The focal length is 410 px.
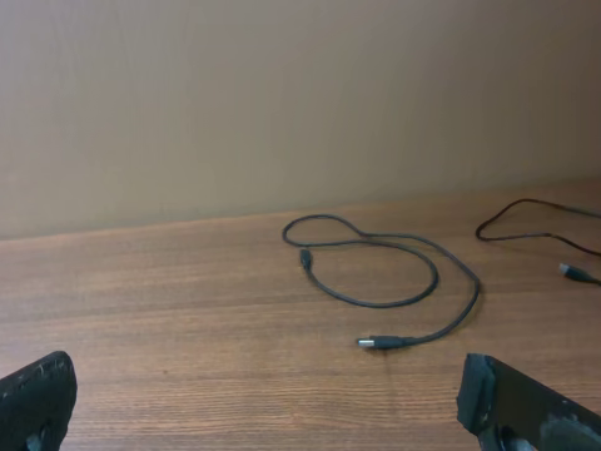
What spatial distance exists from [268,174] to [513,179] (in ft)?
1.222

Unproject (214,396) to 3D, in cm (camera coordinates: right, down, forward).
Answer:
(-6.9, 13.7, 32.2)

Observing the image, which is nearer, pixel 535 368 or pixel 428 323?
pixel 535 368

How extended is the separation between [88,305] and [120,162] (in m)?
0.247

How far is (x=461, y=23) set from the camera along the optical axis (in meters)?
0.540

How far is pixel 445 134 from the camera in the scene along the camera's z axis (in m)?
0.602

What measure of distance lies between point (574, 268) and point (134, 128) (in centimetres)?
57.6

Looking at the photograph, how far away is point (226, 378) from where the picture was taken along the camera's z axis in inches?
13.29

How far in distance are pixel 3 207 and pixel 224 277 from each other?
1.446 feet

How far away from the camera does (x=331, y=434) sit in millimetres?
285

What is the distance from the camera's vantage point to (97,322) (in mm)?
422

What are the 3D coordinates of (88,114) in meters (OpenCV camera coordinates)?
(-0.313, -0.163, 0.576)

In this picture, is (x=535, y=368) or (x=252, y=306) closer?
(x=535, y=368)

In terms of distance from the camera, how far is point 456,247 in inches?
19.30

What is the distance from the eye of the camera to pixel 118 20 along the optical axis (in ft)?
1.721

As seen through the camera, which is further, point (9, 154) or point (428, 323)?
point (9, 154)

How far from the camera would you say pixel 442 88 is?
574 mm
